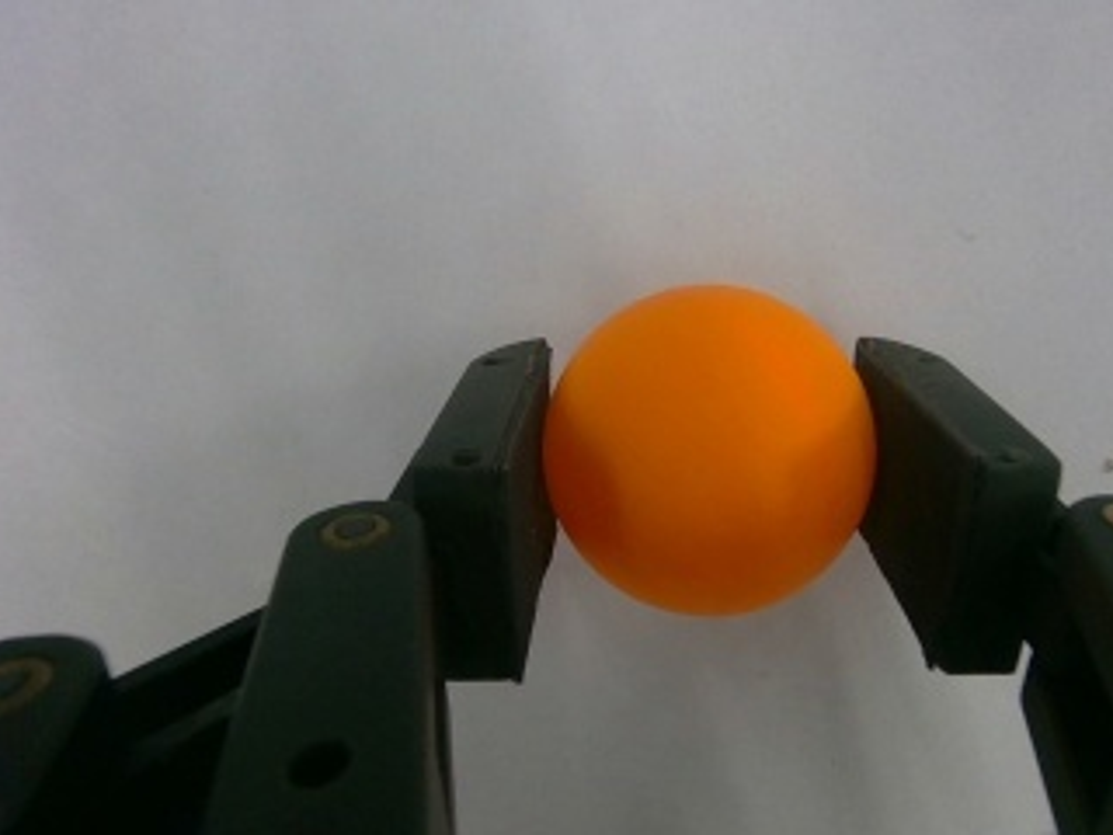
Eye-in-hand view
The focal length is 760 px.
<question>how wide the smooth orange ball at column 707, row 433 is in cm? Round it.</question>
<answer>roughly 4 cm</answer>
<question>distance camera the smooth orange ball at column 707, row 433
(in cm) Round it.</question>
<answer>roughly 9 cm</answer>
